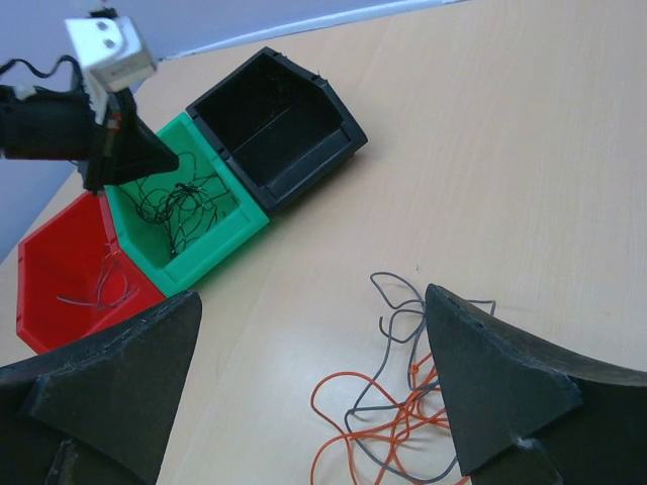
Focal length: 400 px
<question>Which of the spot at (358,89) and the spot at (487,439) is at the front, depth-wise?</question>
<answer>spot at (487,439)</answer>
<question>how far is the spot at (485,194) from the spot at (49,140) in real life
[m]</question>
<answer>0.352</answer>
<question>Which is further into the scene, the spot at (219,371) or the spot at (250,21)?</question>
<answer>spot at (250,21)</answer>
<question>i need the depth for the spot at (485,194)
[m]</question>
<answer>0.324</answer>
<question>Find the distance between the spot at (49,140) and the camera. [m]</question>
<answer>0.313</answer>
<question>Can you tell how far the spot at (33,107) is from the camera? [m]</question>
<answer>0.302</answer>
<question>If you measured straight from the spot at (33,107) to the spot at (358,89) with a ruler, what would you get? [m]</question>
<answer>0.322</answer>
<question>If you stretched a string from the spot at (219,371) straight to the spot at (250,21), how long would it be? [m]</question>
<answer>0.595</answer>
